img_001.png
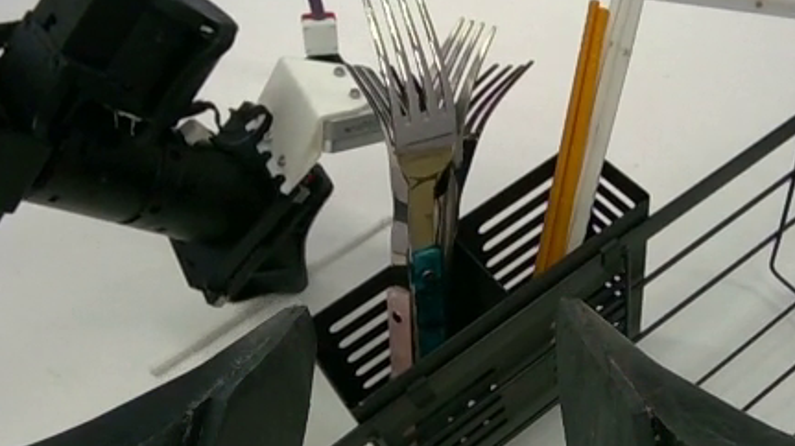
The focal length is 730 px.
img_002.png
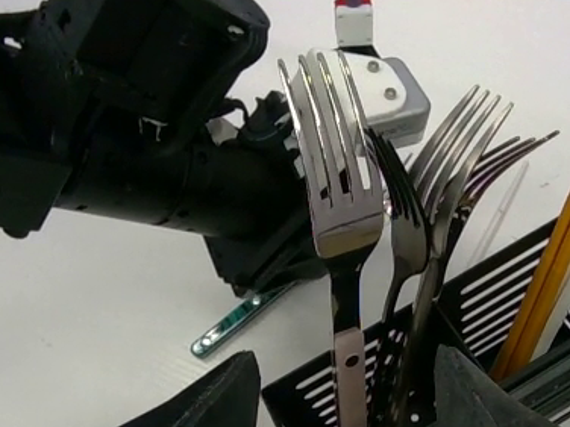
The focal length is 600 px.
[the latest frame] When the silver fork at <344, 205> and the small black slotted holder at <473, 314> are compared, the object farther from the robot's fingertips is the small black slotted holder.
